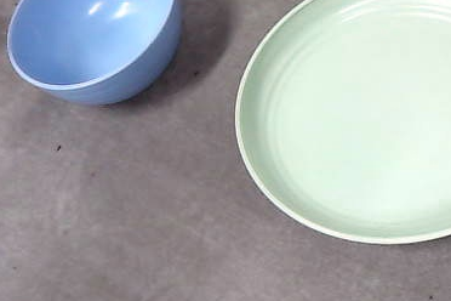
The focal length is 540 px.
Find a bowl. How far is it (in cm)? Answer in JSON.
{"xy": [95, 24], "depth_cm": 45.4}
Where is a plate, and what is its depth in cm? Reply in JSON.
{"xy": [405, 100], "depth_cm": 35.5}
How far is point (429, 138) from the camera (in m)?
0.34
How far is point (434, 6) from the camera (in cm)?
37.1
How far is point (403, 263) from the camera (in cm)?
31.9
